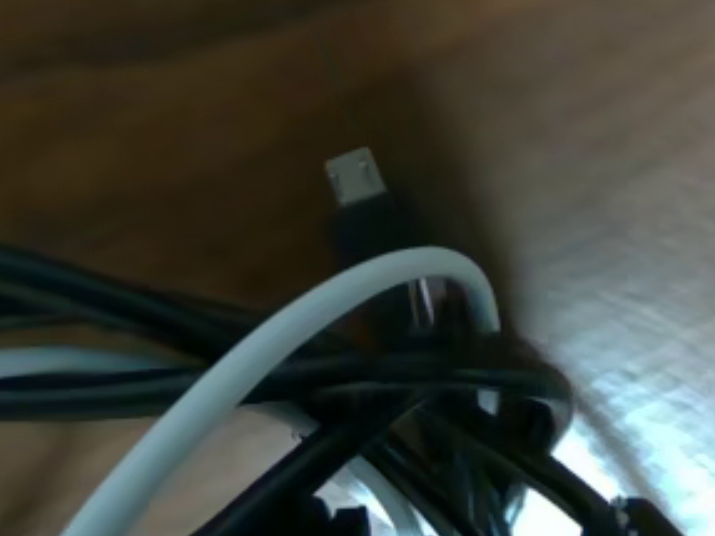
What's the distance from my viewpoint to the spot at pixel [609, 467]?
4.7 inches.
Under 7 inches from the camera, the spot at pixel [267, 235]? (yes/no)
Yes.
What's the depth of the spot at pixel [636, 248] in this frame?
4.3 inches.
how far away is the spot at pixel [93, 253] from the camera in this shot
4.4 inches.
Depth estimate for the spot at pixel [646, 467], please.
4.7 inches.
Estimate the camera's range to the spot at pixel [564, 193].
4.3 inches.
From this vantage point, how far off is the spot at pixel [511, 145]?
4.2 inches.
